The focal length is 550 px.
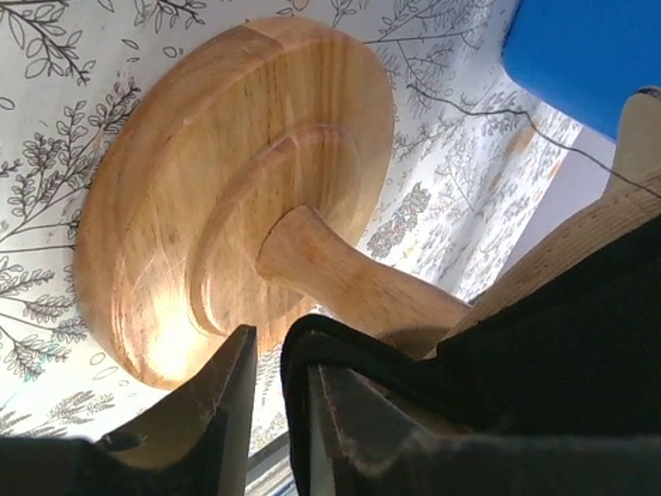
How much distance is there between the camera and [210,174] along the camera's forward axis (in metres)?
0.16

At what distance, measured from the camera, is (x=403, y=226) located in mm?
392

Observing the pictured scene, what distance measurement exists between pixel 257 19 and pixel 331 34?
0.03 metres

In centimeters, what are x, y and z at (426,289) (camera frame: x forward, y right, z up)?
(18.3, 3.1, -1.4)

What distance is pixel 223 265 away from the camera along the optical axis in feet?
0.61

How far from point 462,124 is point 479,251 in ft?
0.92

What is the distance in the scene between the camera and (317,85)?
0.610ft

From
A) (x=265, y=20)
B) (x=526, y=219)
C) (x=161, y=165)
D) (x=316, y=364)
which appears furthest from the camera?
(x=526, y=219)

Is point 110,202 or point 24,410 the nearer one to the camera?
point 110,202

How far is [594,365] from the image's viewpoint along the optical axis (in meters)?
0.12

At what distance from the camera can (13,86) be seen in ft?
0.41

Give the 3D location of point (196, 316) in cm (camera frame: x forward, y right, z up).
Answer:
(19.3, -4.8, -2.4)

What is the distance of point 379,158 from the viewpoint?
0.819 feet

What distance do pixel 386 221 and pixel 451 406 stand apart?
0.768 feet

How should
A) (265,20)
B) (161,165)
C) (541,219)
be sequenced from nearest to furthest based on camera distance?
(161,165), (265,20), (541,219)

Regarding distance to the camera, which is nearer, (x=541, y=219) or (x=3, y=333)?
(x=3, y=333)

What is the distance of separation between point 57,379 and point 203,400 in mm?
129

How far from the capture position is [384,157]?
0.25 m

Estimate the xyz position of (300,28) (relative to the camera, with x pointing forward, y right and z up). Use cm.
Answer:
(17.6, -1.0, 7.0)

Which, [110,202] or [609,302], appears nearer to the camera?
[609,302]

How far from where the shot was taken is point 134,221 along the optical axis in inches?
5.94

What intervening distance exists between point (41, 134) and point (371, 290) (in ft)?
0.36

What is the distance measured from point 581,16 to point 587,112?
53 mm
